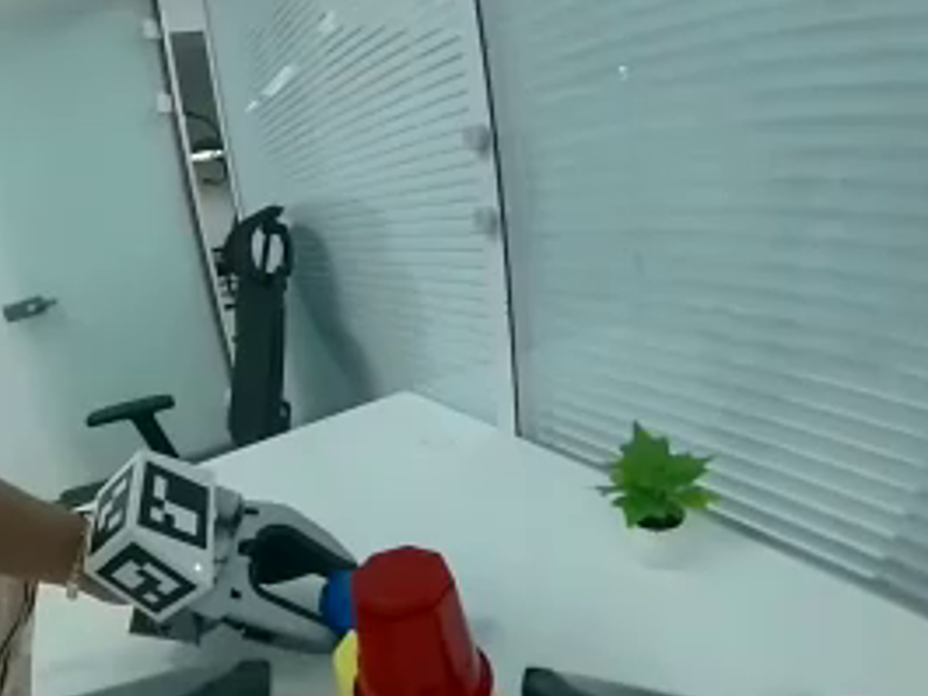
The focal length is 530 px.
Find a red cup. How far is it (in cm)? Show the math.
Position in the image: (421, 669)
Edge pixels: (358, 645), (474, 645)
Size in the image = 474 - 358 = 116 px
True size ≈ 5.2 cm
Distance = focal length * true size / size in the image = 530 * 5.2 / 116 = 23.8 cm
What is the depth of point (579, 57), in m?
0.43
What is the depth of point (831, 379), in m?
0.34
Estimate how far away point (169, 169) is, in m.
2.09
